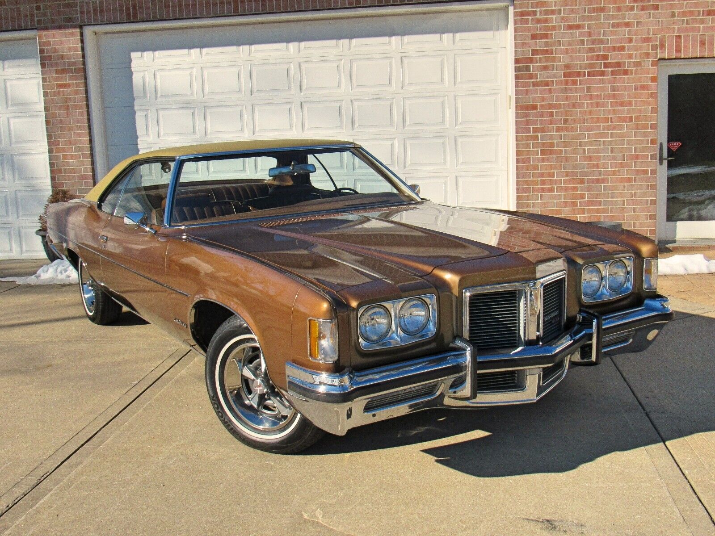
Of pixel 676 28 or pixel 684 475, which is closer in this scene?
pixel 684 475

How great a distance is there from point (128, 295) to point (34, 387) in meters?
0.78

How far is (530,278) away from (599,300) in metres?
0.66

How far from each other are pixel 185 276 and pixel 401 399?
1.42 meters

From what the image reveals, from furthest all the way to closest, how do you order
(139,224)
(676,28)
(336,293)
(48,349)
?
1. (676,28)
2. (48,349)
3. (139,224)
4. (336,293)

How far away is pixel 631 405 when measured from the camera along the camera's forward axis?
4.00m

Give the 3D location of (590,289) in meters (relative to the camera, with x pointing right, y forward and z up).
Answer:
(1.16, 3.76, -0.11)

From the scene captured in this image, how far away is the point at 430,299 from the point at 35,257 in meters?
7.61

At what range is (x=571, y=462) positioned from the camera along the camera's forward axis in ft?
11.0

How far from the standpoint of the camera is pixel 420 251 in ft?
11.5

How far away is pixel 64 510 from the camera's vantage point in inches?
121

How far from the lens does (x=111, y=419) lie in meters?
4.04

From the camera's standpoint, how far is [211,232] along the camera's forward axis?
13.3 ft

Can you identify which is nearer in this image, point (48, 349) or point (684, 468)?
point (684, 468)

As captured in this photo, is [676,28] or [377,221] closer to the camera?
[377,221]

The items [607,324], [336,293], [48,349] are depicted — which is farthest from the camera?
[48,349]

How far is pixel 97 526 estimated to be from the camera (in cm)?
295

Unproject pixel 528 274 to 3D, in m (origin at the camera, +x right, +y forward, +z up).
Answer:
(0.75, 3.33, -0.03)

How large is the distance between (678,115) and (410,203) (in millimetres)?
4970

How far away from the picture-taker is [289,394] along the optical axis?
3104 mm

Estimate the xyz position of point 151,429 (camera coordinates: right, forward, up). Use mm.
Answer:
(-1064, 3895, -831)

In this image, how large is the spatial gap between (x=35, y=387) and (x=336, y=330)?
2.54 metres

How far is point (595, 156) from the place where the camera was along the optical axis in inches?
324
